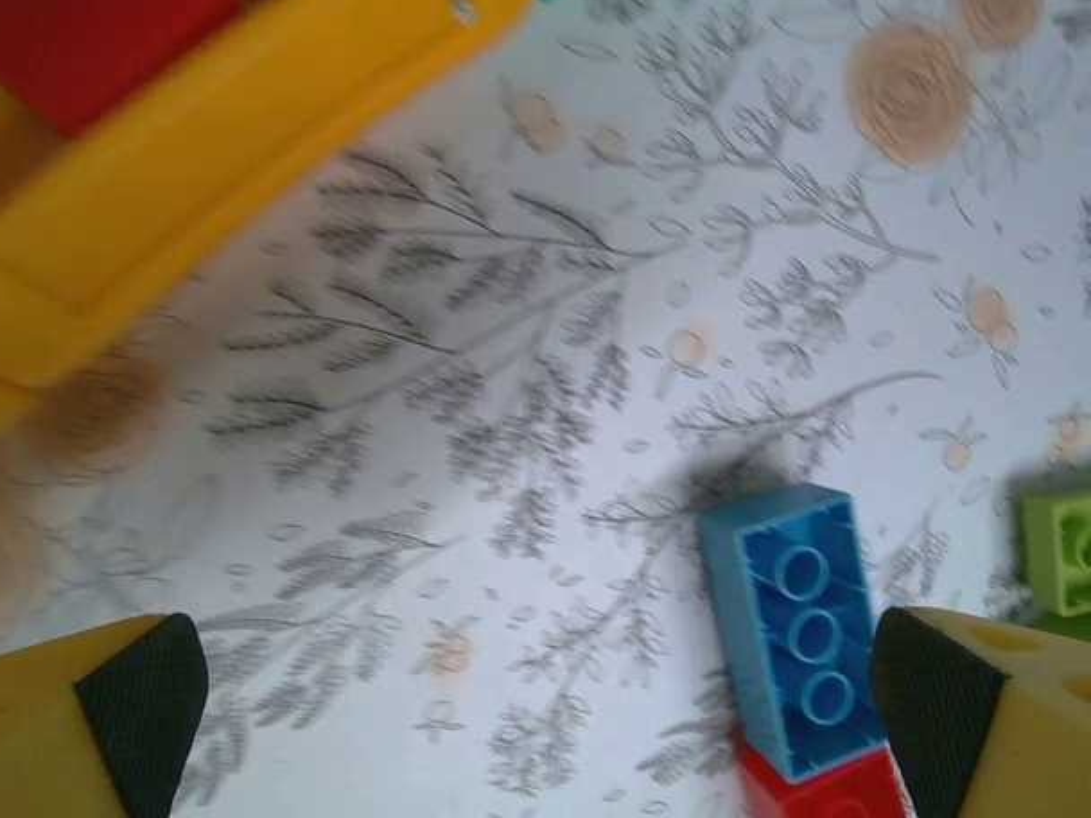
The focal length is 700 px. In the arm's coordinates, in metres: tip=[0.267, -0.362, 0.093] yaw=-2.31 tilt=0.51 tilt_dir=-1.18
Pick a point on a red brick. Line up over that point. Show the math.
Red brick: pixel (822, 791)
Going straight down, the gripper lands at: (460, 532)
Error right in the image ≈ 0.085 m
Error up in the image ≈ -0.065 m
Image right, in the arm's axes = (cos(yaw), sin(yaw)) = (cos(-2.31), sin(-2.31)) = (-0.674, -0.739)
Image up, in the arm's axes = (-sin(yaw), cos(yaw)) = (0.739, -0.674)
Move = error right · image right + error up · image up = 0.085 · (-0.674, -0.739) + (-0.065) · (0.739, -0.674) = (-0.105, -0.019) m
Goal = tip + move = (0.267, -0.362) + (-0.105, -0.019) = (0.162, -0.381) m
Length of the move = √((-0.105)² + (-0.019)²) = 0.107 m
Lined up already (within 0.02 m)? 0.107 ≥ 0.02, so no
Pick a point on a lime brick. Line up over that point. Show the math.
Lime brick: pixel (1059, 558)
Going straight down, the gripper lands at: (460, 532)
Error right in the image ≈ 0.164 m
Error up in the image ≈ -0.015 m
Image right, in the arm's axes = (cos(yaw), sin(yaw)) = (cos(-2.31), sin(-2.31)) = (-0.674, -0.739)
Image up, in the arm's axes = (-sin(yaw), cos(yaw)) = (0.739, -0.674)
Move = error right · image right + error up · image up = 0.164 · (-0.674, -0.739) + (-0.015) · (0.739, -0.674) = (-0.122, -0.111) m
Goal = tip + move = (0.267, -0.362) + (-0.122, -0.111) = (0.145, -0.473) m
Length of the move = √((-0.122)² + (-0.111)²) = 0.165 m
Lined up already (within 0.02 m)? 0.165 ≥ 0.02, so no
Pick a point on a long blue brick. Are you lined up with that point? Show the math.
Long blue brick: pixel (790, 630)
Going straight down, the gripper lands at: (460, 532)
Error right in the image ≈ 0.075 m
Error up in the image ≈ -0.025 m
Image right, in the arm's axes = (cos(yaw), sin(yaw)) = (cos(-2.31), sin(-2.31)) = (-0.674, -0.739)
Image up, in the arm's axes = (-sin(yaw), cos(yaw)) = (0.739, -0.674)
Move = error right · image right + error up · image up = 0.075 · (-0.674, -0.739) + (-0.025) · (0.739, -0.674) = (-0.069, -0.039) m
Goal = tip + move = (0.267, -0.362) + (-0.069, -0.039) = (0.198, -0.401) m
Length of the move = √((-0.069)² + (-0.039)²) = 0.079 m
Lined up (within 0.02 m)? 0.079 ≥ 0.02, so no
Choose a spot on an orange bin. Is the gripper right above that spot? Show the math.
Orange bin: pixel (214, 128)
Going straight down, the gripper lands at: (460, 532)
Error right in the image ≈ -0.047 m
Error up in the image ≈ 0.078 m
Image right, in the arm's axes = (cos(yaw), sin(yaw)) = (cos(-2.31), sin(-2.31)) = (-0.674, -0.739)
Image up, in the arm's axes = (-sin(yaw), cos(yaw)) = (0.739, -0.674)
Move = error right · image right + error up · image up = -0.047 · (-0.674, -0.739) + 0.078 · (0.739, -0.674) = (0.089, -0.018) m
Goal = tip + move = (0.267, -0.362) + (0.089, -0.018) = (0.356, -0.380) m
Length of the move = √(0.089² + (-0.018)²) = 0.091 m
Lined up (within 0.02 m)? 0.091 ≥ 0.02, so no
